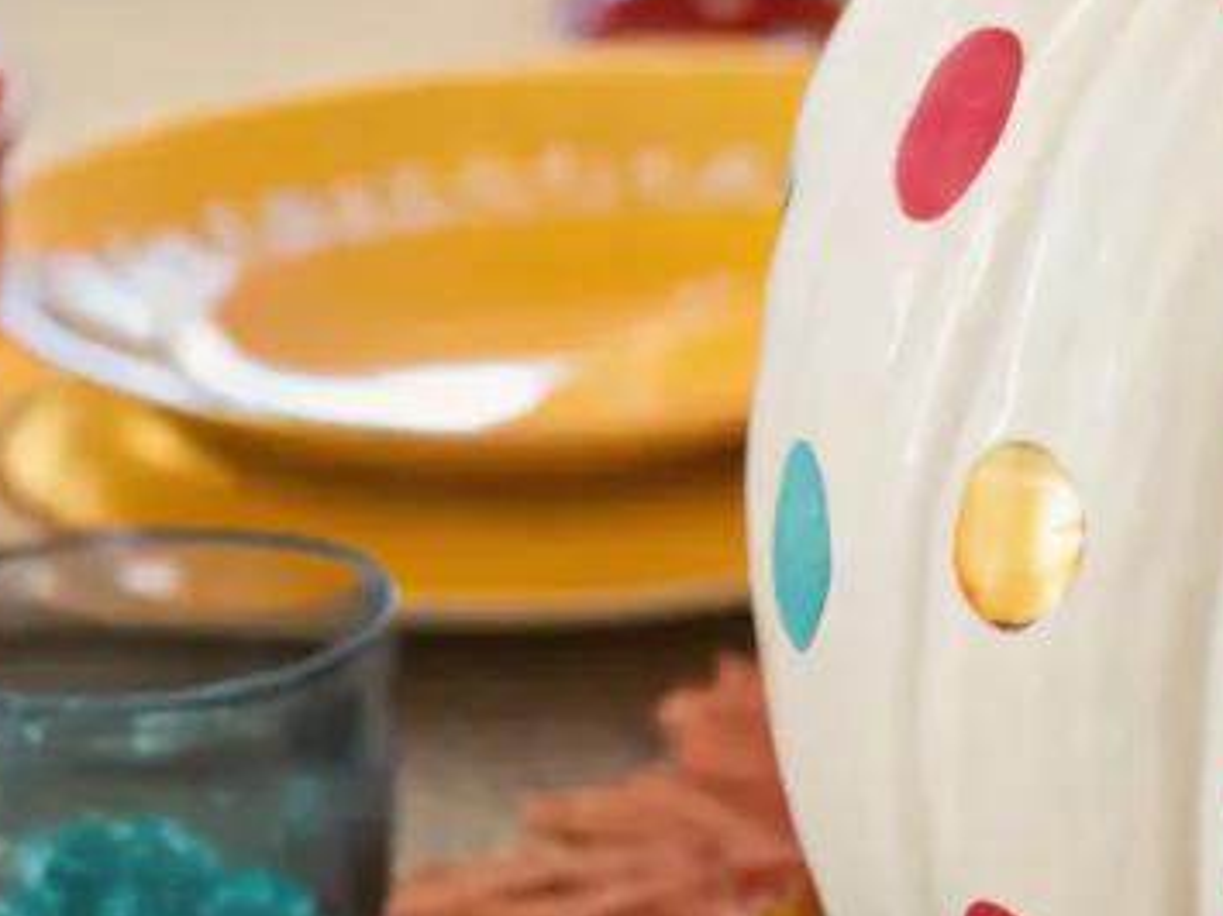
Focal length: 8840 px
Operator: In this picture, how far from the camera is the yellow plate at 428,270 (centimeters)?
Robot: Around 185.9 cm.
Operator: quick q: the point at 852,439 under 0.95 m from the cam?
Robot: No.
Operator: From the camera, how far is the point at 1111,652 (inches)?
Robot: Around 55.3 in.
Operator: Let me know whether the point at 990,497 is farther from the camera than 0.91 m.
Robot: Yes.
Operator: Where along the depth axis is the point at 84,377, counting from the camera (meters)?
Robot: Around 1.769 m.
